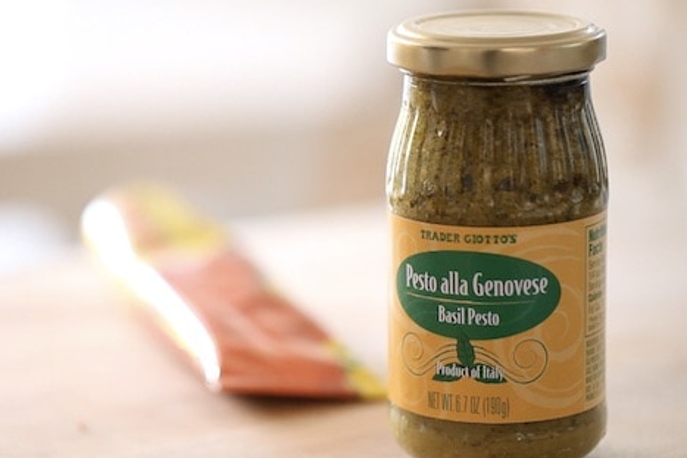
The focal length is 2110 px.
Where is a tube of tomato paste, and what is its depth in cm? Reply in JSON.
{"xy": [216, 299], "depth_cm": 72.1}
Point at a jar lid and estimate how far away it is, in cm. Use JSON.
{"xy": [496, 44], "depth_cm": 54.2}
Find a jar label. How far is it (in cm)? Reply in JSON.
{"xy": [497, 320], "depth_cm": 55.7}
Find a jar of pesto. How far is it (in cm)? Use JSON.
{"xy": [497, 245], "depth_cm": 55.3}
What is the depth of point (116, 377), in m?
0.694
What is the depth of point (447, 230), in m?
0.557
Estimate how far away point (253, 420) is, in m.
0.645
